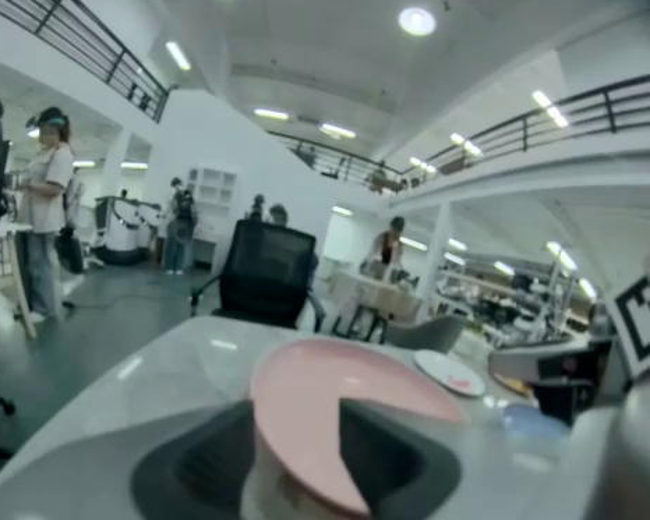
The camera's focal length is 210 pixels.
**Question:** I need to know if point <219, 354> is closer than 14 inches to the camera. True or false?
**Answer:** true

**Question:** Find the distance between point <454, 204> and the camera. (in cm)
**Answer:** 344.3 centimetres

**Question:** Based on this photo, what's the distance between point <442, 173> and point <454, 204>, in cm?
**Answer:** 130.8 centimetres

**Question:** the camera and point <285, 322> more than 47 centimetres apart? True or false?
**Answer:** true

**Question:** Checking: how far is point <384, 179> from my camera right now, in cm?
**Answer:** 579.4 centimetres

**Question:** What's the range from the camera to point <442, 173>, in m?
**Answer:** 4.319 metres

